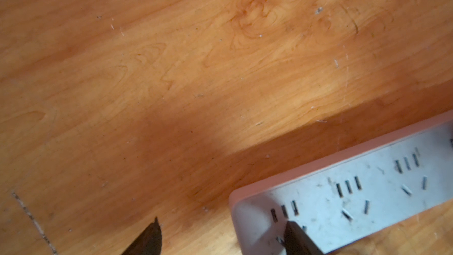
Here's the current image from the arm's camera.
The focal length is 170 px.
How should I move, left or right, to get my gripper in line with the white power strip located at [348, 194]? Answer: Right.
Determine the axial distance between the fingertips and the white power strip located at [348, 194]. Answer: 1.2 cm.
